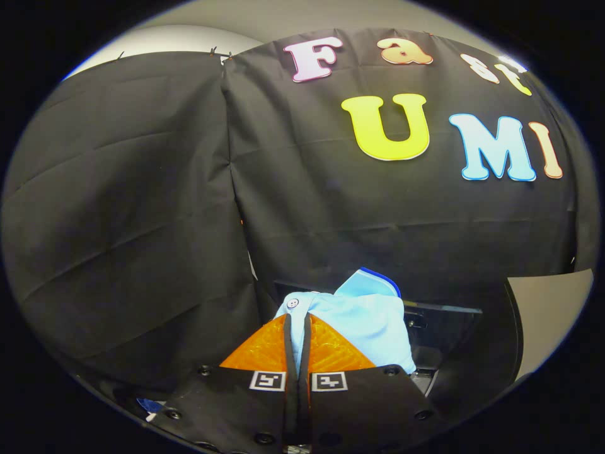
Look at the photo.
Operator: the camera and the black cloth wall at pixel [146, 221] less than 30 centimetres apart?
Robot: no
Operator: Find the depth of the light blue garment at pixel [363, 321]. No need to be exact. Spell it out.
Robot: thirteen centimetres
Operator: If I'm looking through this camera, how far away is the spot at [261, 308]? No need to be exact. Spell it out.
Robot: eighty-four centimetres
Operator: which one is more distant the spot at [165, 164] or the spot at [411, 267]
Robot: the spot at [411, 267]
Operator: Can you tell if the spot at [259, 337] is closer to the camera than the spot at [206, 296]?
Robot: yes
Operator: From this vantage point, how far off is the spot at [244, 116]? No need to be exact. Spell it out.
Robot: seventy-two centimetres
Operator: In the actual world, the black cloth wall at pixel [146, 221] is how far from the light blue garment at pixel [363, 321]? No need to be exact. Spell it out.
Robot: sixty-seven centimetres
